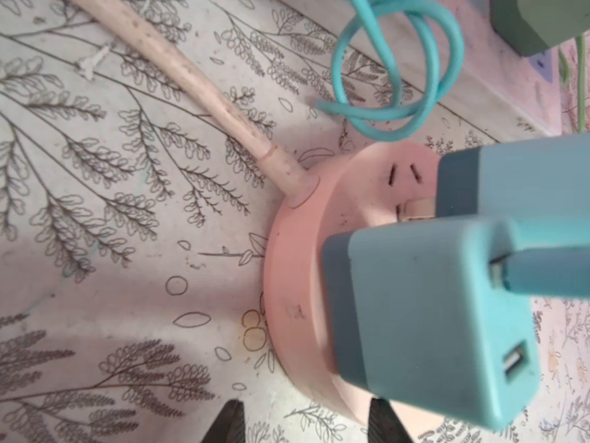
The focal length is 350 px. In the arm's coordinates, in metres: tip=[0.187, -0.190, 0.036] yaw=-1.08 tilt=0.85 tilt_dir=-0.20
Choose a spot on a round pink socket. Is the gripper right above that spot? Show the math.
Round pink socket: at (373, 179)
Spot straight below the gripper: (251, 391)
Offset right in the image ≈ 0.027 m
Offset up in the image ≈ 0.066 m
Image right, in the arm's axes = (cos(yaw), sin(yaw)) = (cos(-1.08), sin(-1.08)) = (0.471, -0.882)
Image up, in the arm's axes = (-sin(yaw), cos(yaw)) = (0.882, 0.471)
Move = offset right × image right + offset up × image up = 0.027 × (0.471, -0.882) + 0.066 × (0.882, 0.471) = (0.071, 0.007) m
Goal = tip + move = (0.187, -0.190) + (0.071, 0.007) = (0.258, -0.183) m
Length of the move = √(0.071² + 0.007²) = 0.071 m
Lined up (within 0.02 m)? 0.071 ≥ 0.02, so no
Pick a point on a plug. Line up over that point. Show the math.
Plug: at (432, 336)
Spot straight below the gripper: (251, 391)
Offset right in the image ≈ 0.005 m
Offset up in the image ≈ 0.024 m
Image right, in the arm's axes = (cos(yaw), sin(yaw)) = (cos(-1.08), sin(-1.08)) = (0.471, -0.882)
Image up, in the arm's axes = (-sin(yaw), cos(yaw)) = (0.882, 0.471)
Move = offset right × image right + offset up × image up = 0.005 × (0.471, -0.882) + 0.024 × (0.882, 0.471) = (0.024, 0.007) m
Goal = tip + move = (0.187, -0.190) + (0.024, 0.007) = (0.211, -0.183) m
Length of the move = √(0.024² + 0.007²) = 0.025 m
Lined up before moving (within 0.02 m)? 0.025 ≥ 0.02, so no
